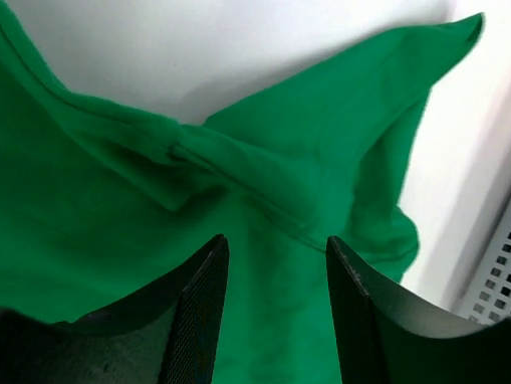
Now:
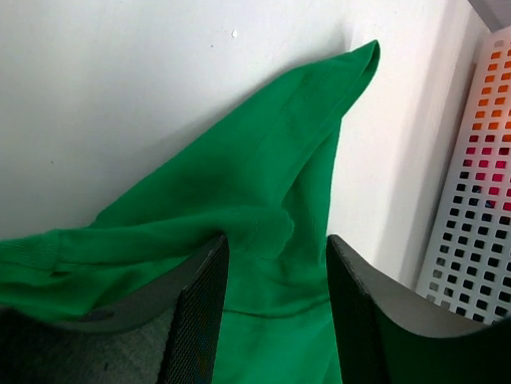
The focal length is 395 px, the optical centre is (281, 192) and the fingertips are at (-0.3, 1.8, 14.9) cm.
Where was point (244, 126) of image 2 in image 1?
[344, 71]
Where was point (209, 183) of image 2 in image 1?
[302, 120]
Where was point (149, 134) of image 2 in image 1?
[259, 55]
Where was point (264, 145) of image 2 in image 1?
[358, 95]
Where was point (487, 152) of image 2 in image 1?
out of view
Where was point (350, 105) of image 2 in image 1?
[445, 72]
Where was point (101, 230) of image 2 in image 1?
[210, 131]
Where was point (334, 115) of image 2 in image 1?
[427, 79]
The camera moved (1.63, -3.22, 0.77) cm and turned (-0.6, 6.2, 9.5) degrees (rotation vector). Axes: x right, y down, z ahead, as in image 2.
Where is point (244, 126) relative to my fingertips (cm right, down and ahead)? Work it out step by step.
Same point in image 1: (344, 71)
Lens distortion: small
With the camera's turn undone = (344, 71) rotated by (0.6, -6.2, -9.5) degrees = (280, 62)
Shift in y = 62 - 126 = -64 px
Pixels from centre = 62 - 192 = -130 px
Depth = (focal length * move down - pixels from centre * move ahead) / shift = (395 * (-3.22) - (-130) * 0.77) / (-64) = (-1271.9 - (-100.1)) / (-64) = -1171.8 / (-64) = 18.3 cm
Right of the camera = (x - centre x) * depth / focal length = (244 - 281) * 18.3 / 395 = -1.7 cm
Down from the camera = (y - centre y) * depth / focal length = (126 - 192) * 18.3 / 395 = -3.1 cm
From the fingertips = (right, down, depth) - fingertips = (-1.7, -3.1, 18.3) - (-0.3, 1.8, 14.9) = (-1.4, -4.9, 3.4) cm
If I closed now, would that point be between the fingertips? no
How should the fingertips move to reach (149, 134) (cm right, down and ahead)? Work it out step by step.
Same point in image 1: (259, 55)
Lens distortion: small
With the camera's turn undone = (259, 55) rotated by (0.6, -6.2, -9.5) degrees = (192, 57)
Shift in y = 57 - 134 = -77 px
Pixels from centre = 57 - 192 = -135 px
Depth = (focal length * move down - pixels from centre * move ahead) / shift = (395 * (-3.22) - (-135) * 0.77) / (-77) = (-1271.9 - (-103.95)) / (-77) = -1167.95 / (-77) = 15.2 cm
Right of the camera = (x - centre x) * depth / focal length = (149 - 281) * 15.2 / 395 = -5.1 cm
Down from the camera = (y - centre y) * depth / focal length = (134 - 192) * 15.2 / 395 = -2.2 cm
From the fingertips = (right, down, depth) - fingertips = (-5.1, -2.2, 15.2) - (-0.3, 1.8, 14.9) = (-4.8, -4.0, 0.3) cm
If I closed now, would that point be between the fingertips? no
